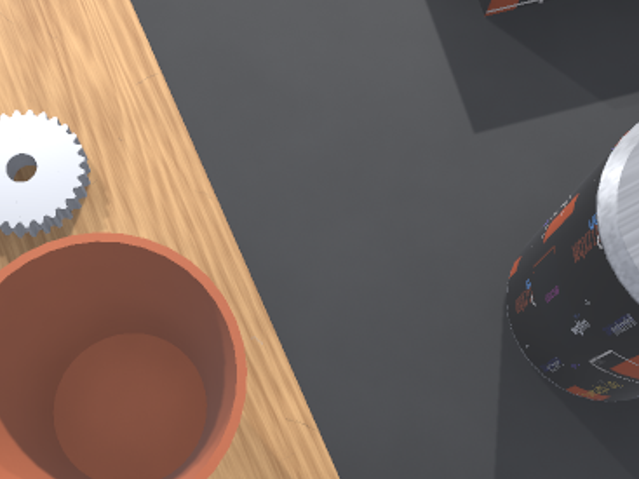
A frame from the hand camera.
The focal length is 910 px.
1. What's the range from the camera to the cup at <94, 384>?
approx. 0.338m
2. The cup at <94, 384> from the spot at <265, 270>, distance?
approx. 0.079m
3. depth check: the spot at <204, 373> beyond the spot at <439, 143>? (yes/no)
no
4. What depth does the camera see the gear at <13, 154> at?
approx. 0.356m
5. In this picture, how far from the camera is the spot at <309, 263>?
approx. 0.363m
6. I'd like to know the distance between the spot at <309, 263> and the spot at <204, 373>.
approx. 0.063m
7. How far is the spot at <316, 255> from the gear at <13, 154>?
approx. 0.126m
